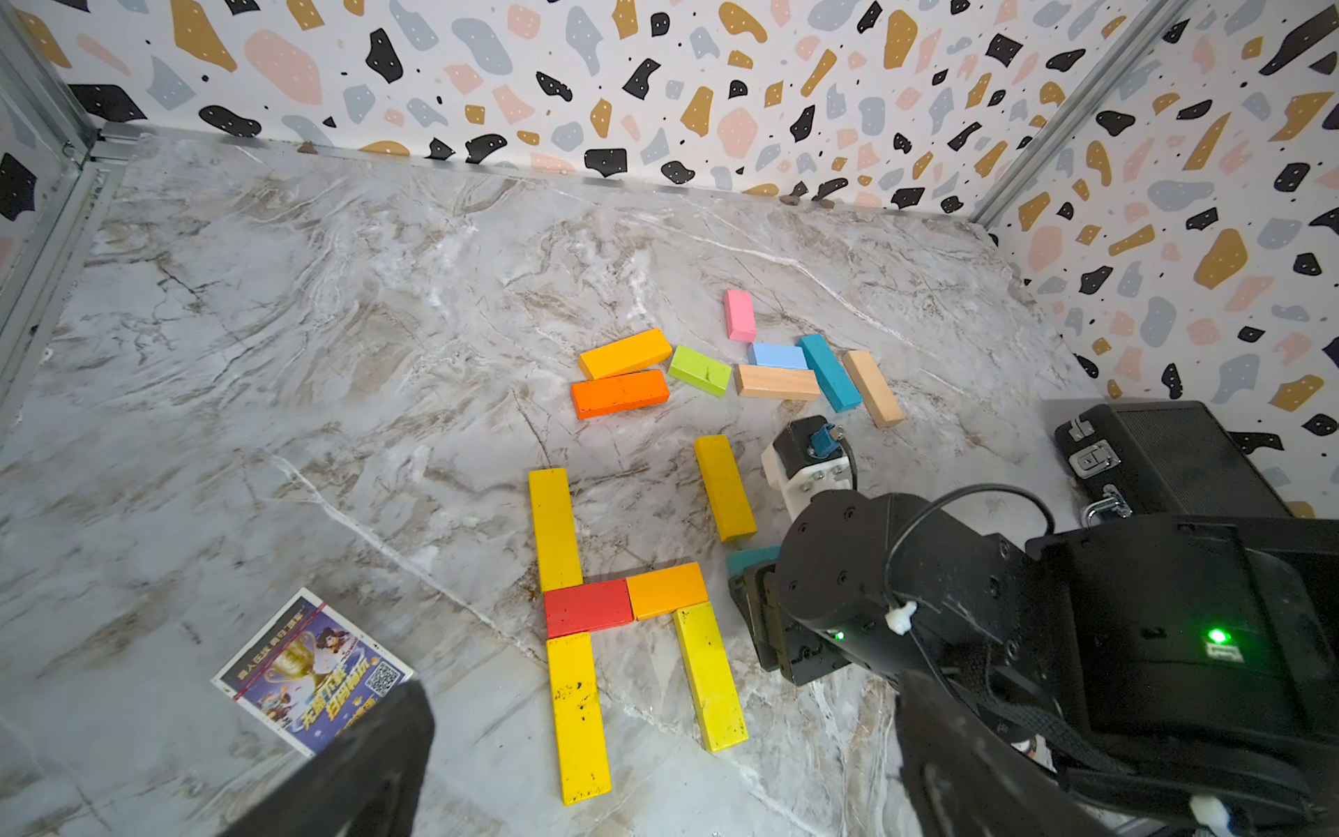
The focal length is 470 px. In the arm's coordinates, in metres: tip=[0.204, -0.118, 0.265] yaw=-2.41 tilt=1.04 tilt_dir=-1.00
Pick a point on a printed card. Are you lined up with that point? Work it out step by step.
Printed card: pixel (315, 674)
Where the gripper would land if lowered vertically: (559, 730)
Error right in the image ≈ -0.146 m
Error up in the image ≈ 0.026 m
Image right, in the arm's axes = (cos(yaw), sin(yaw)) = (cos(-2.41), sin(-2.41)) = (-0.744, -0.668)
Image up, in the arm's axes = (-sin(yaw), cos(yaw)) = (0.668, -0.744)
Move = error right × image right + error up × image up = -0.146 × (-0.744, -0.668) + 0.026 × (0.668, -0.744) = (0.126, 0.078) m
Goal = tip + move = (0.204, -0.118) + (0.126, 0.078) = (0.330, -0.040) m
Length of the move = √(0.126² + 0.078²) = 0.148 m
Lined up (within 0.02 m)? 0.148 ≥ 0.02, so no
